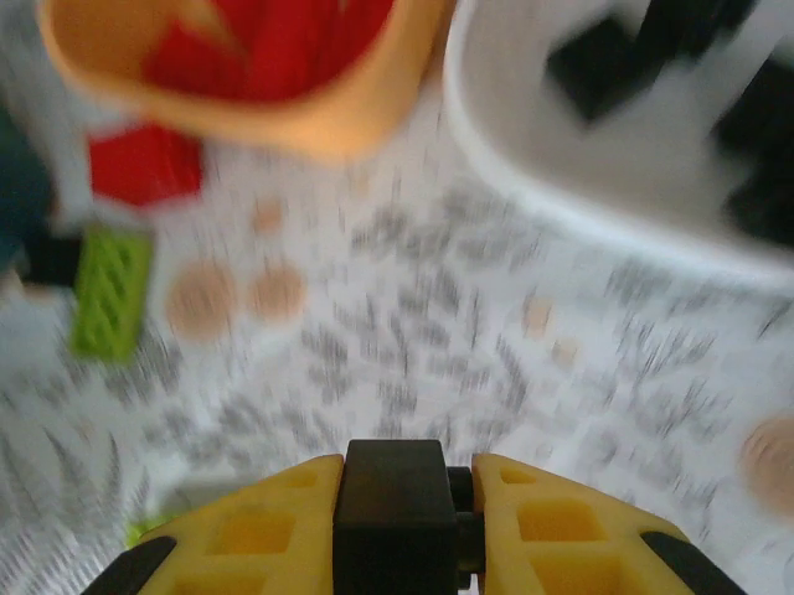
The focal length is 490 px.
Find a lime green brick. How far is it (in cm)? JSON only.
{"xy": [117, 257], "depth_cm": 24.2}
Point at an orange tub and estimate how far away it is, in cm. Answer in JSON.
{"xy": [97, 40], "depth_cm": 21.4}
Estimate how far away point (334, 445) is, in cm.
21.6
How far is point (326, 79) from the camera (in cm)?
20.8
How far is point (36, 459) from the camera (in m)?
0.26
